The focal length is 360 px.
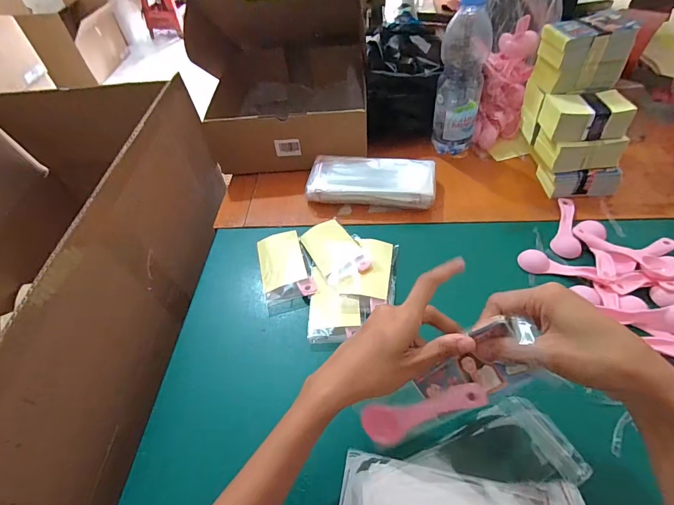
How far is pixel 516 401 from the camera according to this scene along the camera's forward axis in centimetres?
35.8

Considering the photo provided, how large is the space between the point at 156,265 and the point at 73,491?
0.26 meters

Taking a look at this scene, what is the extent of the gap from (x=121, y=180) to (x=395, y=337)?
15.00 inches

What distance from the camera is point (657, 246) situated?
457mm

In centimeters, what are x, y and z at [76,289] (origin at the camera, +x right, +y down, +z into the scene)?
(-26.3, 3.7, 36.2)

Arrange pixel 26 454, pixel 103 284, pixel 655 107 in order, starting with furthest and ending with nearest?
pixel 655 107, pixel 103 284, pixel 26 454

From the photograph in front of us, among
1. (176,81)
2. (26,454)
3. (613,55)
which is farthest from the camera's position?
(176,81)

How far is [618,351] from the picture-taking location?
0.22m

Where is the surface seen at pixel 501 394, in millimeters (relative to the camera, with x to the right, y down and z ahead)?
(169, 146, 367)

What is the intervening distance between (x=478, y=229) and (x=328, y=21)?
1.518ft

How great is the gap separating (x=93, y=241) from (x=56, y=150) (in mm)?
527

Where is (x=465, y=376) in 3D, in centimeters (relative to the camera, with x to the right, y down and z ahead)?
(10.7, 10.3, 29.7)

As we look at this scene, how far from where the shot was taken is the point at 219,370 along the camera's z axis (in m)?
0.42

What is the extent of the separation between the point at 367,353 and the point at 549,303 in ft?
0.44

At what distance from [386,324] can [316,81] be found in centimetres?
61.1

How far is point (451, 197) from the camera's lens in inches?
21.60

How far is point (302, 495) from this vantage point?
319mm

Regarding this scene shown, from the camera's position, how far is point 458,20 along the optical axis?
0.47 metres

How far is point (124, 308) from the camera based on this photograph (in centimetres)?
43.0

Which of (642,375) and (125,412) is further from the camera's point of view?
(125,412)

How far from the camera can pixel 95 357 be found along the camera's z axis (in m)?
0.38

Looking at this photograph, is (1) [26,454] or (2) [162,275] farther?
(2) [162,275]

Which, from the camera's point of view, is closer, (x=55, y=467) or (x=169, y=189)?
(x=55, y=467)
